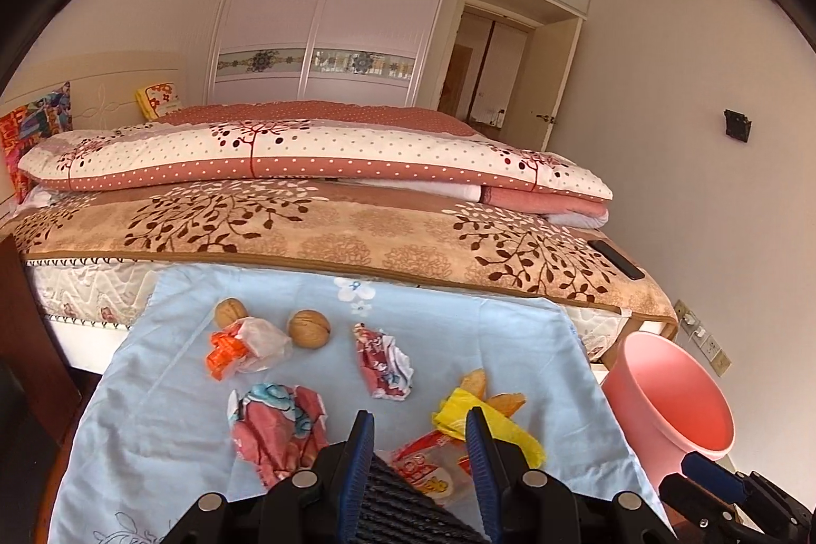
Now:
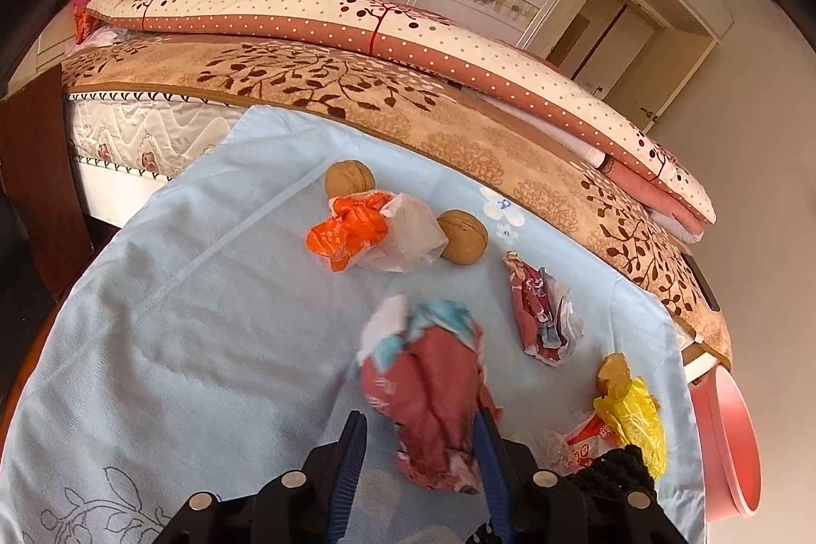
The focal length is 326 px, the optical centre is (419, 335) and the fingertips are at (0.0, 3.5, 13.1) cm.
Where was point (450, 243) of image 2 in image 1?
[295, 338]
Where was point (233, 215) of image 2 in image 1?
[165, 358]
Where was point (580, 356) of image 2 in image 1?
[437, 384]
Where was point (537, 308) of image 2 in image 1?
[374, 362]
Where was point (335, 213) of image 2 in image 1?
[214, 344]
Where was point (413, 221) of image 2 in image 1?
[256, 335]
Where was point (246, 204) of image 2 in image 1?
[172, 348]
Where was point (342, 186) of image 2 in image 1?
[224, 319]
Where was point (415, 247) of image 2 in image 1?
[266, 350]
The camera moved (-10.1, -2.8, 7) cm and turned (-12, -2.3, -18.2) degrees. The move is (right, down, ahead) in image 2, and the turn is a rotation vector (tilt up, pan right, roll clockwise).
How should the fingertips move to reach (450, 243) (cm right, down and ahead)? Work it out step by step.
Match in image 1: (295, 338)
Lens distortion: small
Corrected for the turn = (295, 338) rotated by (12, 2.3, 18.2) degrees = (322, 232)
Parallax in x = 322 - 450 = -128 px
Pixels from centre = 322 - 419 = -97 px
Depth = (focal length * move right - pixels from centre * move ahead) / parallax = (326 * (-10.1) - (-97) * 7) / (-128) = (-3292.6 - (-679)) / (-128) = -2613.6 / (-128) = 20.4 cm
Right of the camera: about 2.1 cm
Down from the camera: about -5.9 cm
Offset = (right, down, depth) - fingertips = (2.1, -5.9, 20.4) - (0.0, 3.5, 13.1) = (2.1, -9.4, 7.3) cm
Between the fingers? no
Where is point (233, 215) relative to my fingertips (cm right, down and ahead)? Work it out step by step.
Match in image 1: (165, 358)
Lens distortion: too large to triangulate
Depth: about 16.1 cm
Right of the camera: about -11.0 cm
Down from the camera: about -7.1 cm
Offset = (right, down, depth) - fingertips = (-11.0, -7.1, 16.1) - (0.0, 3.5, 13.1) = (-11.0, -10.6, 3.0) cm
Between the fingers? no
